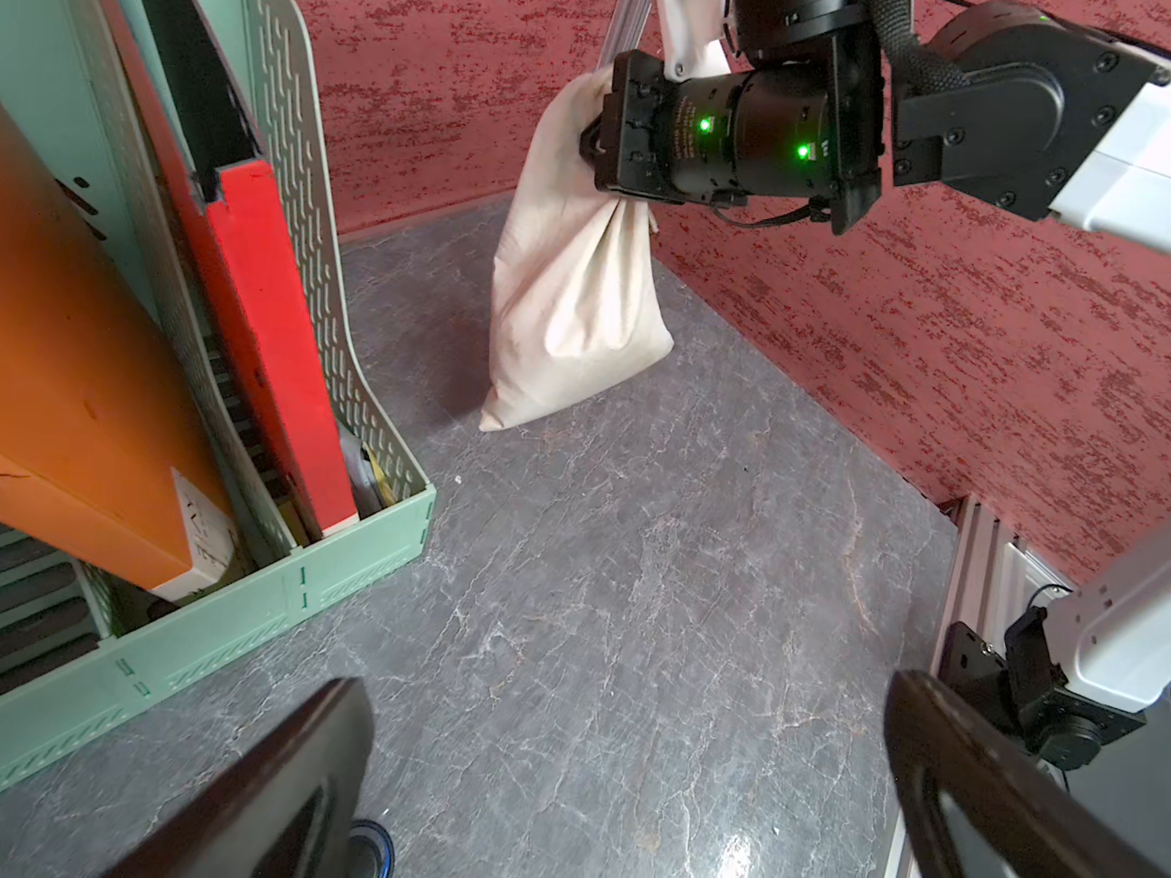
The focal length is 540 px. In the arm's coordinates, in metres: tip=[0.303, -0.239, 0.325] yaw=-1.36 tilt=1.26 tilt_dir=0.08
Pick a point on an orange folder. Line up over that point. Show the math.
Orange folder: pixel (26, 395)
Going straight down, the gripper lands at: (425, 869)
Gap right in the image ≈ -0.186 m
Gap up in the image ≈ 0.103 m
Image right, in the arm's axes = (cos(yaw), sin(yaw)) = (cos(-1.36), sin(-1.36)) = (0.209, -0.978)
Image up, in the arm's axes = (-sin(yaw), cos(yaw)) = (0.978, 0.209)
Move = gap right × image right + gap up × image up = -0.186 × (0.209, -0.978) + 0.103 × (0.978, 0.209) = (0.062, 0.203) m
New position = tip + move = (0.303, -0.239) + (0.062, 0.203) = (0.365, -0.036) m
Distance to move = √(0.062² + 0.203²) = 0.212 m
Lined up before the move (within 0.02 m)? 0.212 ≥ 0.02, so no
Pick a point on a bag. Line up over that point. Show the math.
Bag: pixel (577, 328)
Going straight down, the gripper lands at: (425, 869)
Gap right in the image ≈ 0.018 m
Gap up in the image ≈ 0.256 m
Image right, in the arm's axes = (cos(yaw), sin(yaw)) = (cos(-1.36), sin(-1.36)) = (0.209, -0.978)
Image up, in the arm's axes = (-sin(yaw), cos(yaw)) = (0.978, 0.209)
Move = gap right × image right + gap up × image up = 0.018 × (0.209, -0.978) + 0.256 × (0.978, 0.209) = (0.254, 0.036) m
New position = tip + move = (0.303, -0.239) + (0.254, 0.036) = (0.557, -0.203) m
Distance to move = √(0.254² + 0.036²) = 0.257 m
Lined up before the move (within 0.02 m)? 0.257 ≥ 0.02, so no
